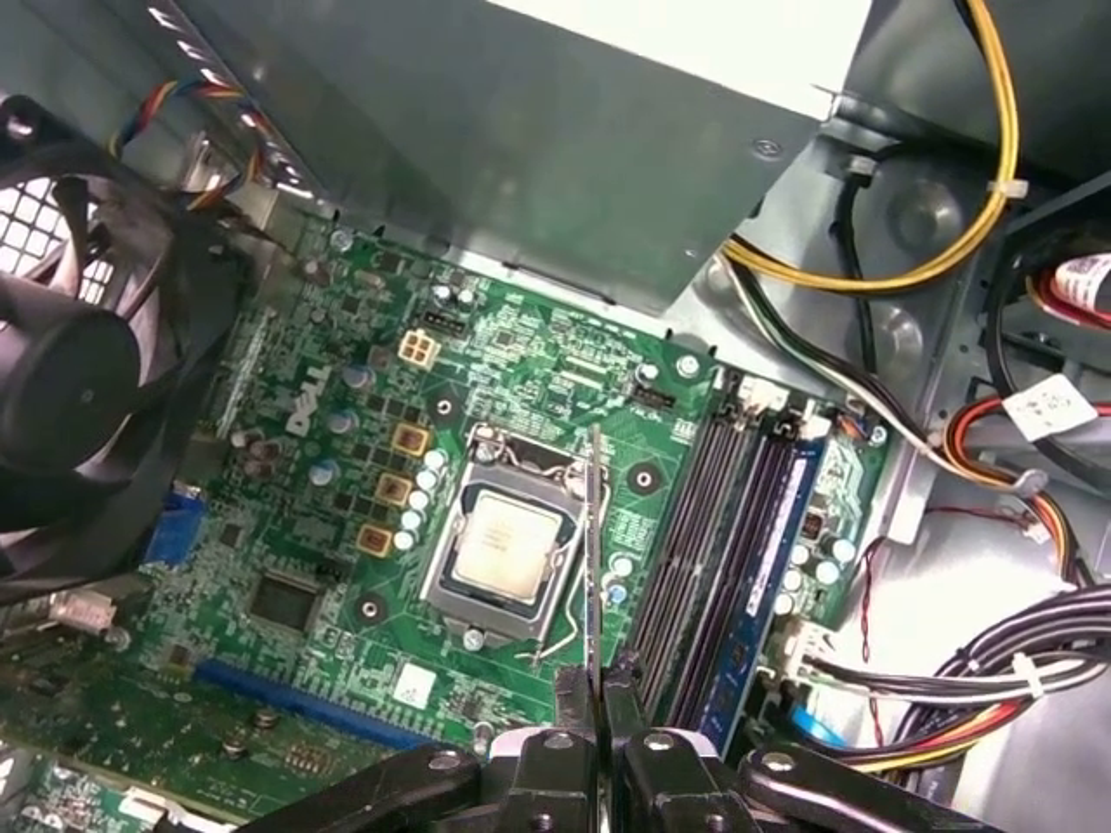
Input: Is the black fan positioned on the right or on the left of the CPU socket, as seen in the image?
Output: left
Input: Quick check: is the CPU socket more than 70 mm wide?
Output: no
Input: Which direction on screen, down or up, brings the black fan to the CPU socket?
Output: down
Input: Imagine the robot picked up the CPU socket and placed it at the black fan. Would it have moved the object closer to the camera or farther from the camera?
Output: closer
